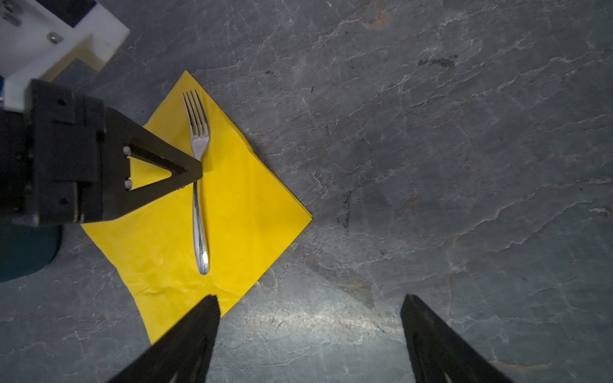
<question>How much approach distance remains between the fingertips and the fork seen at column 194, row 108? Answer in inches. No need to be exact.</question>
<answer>Roughly 7 inches.</answer>
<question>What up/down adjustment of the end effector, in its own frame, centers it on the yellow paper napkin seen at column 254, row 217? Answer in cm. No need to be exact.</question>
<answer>Down 3 centimeters.</answer>
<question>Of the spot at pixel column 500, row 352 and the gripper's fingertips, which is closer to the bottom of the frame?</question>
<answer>The spot at pixel column 500, row 352.</answer>
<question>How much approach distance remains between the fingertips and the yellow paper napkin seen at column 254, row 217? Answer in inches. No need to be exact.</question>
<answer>Roughly 4 inches.</answer>
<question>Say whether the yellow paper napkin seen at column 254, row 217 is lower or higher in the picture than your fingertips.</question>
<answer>Higher.</answer>
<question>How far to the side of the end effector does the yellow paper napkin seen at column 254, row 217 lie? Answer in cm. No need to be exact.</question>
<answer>Left 5 centimeters.</answer>
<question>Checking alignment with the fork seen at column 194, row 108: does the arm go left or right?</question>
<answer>Left.</answer>
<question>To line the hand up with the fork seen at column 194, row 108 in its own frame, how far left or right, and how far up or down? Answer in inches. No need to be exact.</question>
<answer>Left 5 inches; up 2 inches.</answer>
